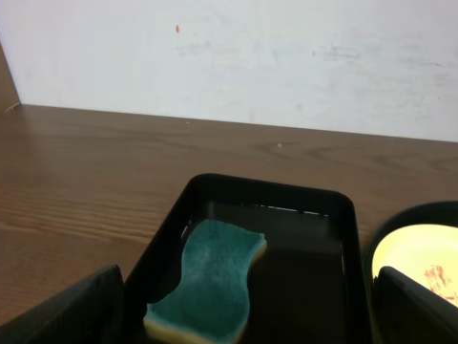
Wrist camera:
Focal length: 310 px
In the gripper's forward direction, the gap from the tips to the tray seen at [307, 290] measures 137 mm.
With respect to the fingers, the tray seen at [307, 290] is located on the right.
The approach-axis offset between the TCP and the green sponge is 92 mm.
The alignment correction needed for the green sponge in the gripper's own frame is 36 mm left and 126 mm down.
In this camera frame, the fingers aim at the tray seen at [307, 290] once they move down.
